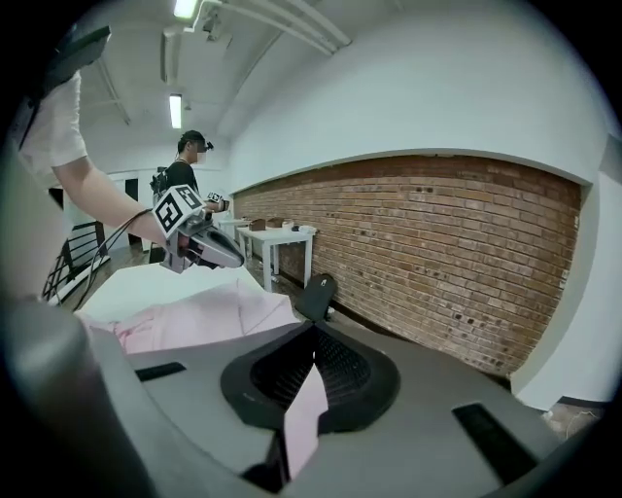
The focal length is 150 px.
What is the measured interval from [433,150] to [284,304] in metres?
1.08

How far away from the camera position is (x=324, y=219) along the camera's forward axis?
1440 millimetres

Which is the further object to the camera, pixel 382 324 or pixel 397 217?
pixel 382 324

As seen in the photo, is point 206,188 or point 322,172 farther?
point 206,188

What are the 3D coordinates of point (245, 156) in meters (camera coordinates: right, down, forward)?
(-1.348, -1.864, 2.419)

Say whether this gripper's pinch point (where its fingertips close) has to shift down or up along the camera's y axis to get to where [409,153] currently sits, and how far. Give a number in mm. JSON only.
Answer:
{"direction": "up", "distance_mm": 670}

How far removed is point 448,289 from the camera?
0.74m

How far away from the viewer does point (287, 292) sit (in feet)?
5.82

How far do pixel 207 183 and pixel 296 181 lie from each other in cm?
321.8

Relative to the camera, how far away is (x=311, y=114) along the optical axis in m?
1.15

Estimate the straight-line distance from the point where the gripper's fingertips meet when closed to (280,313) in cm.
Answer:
23.1

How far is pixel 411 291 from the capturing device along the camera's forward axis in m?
0.93

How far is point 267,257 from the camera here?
1239 millimetres

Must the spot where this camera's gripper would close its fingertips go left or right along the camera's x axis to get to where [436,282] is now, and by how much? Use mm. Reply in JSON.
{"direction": "right", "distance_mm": 813}

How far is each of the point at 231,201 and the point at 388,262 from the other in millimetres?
4235

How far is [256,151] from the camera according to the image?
2.08m

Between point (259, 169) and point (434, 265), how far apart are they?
2.50 m

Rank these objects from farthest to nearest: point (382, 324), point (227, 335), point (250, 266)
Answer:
point (250, 266) > point (382, 324) > point (227, 335)

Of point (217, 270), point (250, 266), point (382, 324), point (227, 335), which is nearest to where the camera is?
point (227, 335)

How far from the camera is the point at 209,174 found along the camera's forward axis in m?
3.17

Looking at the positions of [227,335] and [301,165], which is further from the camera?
[301,165]

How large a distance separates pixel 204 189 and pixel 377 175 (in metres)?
4.20

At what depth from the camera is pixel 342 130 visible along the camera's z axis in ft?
3.20

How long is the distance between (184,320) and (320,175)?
4.963 feet

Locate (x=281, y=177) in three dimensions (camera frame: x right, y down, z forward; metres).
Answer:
(-0.434, -0.972, 1.785)

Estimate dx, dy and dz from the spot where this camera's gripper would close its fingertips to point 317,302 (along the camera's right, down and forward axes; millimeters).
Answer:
(34, 436, 1241)

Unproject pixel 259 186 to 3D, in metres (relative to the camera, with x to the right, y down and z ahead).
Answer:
(-0.998, -1.175, 2.425)
